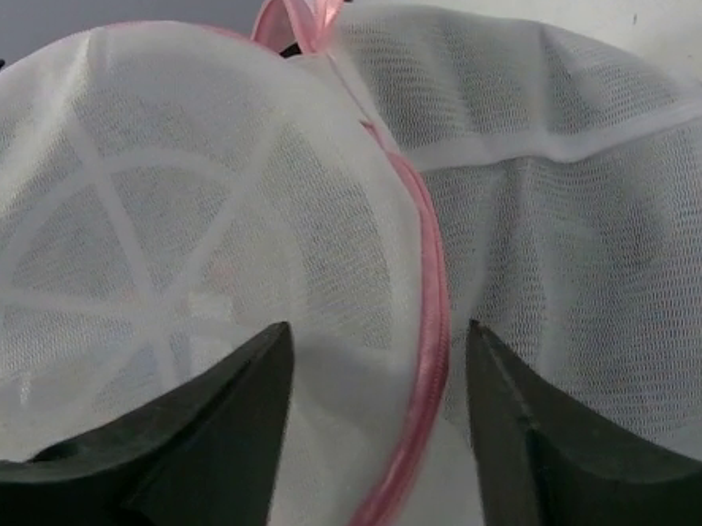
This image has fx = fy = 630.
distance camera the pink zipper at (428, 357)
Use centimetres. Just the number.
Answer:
13.5
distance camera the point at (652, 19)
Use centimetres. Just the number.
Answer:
22.4
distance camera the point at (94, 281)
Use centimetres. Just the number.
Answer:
15.4
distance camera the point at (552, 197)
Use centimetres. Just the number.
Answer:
15.7
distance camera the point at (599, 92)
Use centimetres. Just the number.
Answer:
16.3
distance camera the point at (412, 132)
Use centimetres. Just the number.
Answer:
15.2
